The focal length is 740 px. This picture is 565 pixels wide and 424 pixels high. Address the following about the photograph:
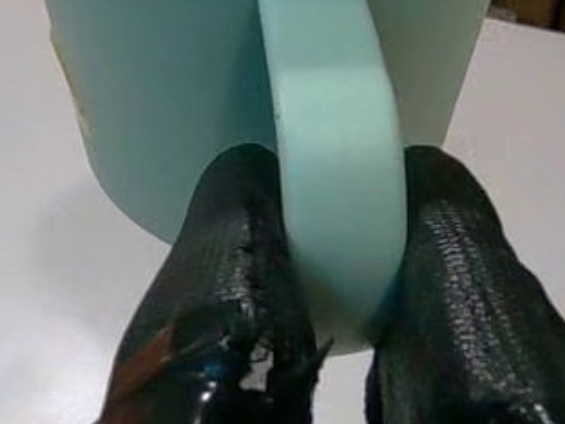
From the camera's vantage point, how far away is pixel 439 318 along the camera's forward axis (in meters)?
0.07

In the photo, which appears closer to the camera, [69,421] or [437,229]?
[437,229]

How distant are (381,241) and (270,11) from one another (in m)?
0.03

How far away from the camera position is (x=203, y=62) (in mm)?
99

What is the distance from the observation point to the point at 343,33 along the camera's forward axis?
0.08 metres

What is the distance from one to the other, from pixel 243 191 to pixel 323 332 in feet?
0.05

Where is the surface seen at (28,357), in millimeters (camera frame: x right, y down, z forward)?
(-95, 54, 282)

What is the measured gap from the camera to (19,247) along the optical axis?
331mm

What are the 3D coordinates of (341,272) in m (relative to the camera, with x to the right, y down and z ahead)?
(0.006, 0.006, 0.072)

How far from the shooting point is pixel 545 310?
0.07 m

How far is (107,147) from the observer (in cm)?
13.2

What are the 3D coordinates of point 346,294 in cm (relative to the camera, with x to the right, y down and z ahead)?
(0.6, 0.8, 7.3)

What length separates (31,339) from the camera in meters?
0.29

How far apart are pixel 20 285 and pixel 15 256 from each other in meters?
0.02

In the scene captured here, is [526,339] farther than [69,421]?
No

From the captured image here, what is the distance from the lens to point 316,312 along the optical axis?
0.07 metres

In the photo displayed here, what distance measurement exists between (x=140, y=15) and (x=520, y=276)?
2.33 inches

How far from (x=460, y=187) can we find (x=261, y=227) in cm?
2.2

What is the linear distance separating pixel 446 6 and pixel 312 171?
4.4cm

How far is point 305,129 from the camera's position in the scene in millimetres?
71
